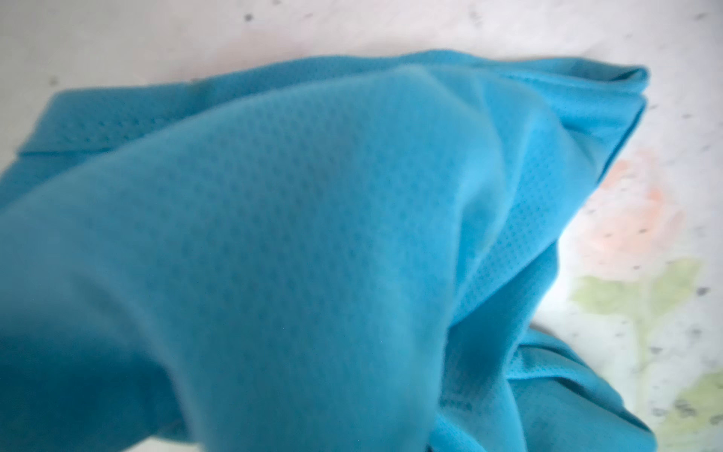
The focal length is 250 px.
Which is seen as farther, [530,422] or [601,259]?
[601,259]

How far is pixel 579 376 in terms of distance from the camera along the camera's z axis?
9.4 centimetres

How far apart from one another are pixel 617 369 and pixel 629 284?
37 mm

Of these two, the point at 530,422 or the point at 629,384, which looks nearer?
the point at 530,422

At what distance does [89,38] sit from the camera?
9.5 centimetres

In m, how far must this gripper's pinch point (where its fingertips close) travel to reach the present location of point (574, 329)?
0.099

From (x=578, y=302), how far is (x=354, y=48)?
13.4cm

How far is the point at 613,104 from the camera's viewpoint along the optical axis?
86mm

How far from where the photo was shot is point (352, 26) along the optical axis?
3.65 inches

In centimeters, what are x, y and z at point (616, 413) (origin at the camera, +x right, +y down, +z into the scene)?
(9.8, 6.7, 9.4)

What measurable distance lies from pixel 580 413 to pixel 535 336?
0.94 inches

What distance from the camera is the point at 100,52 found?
0.315ft

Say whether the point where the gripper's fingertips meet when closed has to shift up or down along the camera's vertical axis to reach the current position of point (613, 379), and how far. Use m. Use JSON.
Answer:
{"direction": "down", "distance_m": 0.017}

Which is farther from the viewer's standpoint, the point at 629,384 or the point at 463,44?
the point at 629,384

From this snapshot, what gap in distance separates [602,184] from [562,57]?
1.90 inches

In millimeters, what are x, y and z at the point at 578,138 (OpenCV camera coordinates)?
(79, -26, 88)

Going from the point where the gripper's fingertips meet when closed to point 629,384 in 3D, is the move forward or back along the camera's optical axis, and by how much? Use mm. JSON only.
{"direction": "forward", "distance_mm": 20}

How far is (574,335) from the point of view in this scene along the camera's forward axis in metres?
0.111

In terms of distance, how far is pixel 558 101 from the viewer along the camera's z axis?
0.084 meters

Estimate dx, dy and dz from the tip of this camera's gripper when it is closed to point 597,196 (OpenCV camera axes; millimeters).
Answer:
(99, -59, 7)

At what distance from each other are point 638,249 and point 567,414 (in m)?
0.070

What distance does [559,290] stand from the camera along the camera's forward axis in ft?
0.353

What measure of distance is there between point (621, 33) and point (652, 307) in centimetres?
10.5

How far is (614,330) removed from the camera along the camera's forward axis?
111 mm

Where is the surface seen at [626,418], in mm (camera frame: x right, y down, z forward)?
(101, 69, 93)
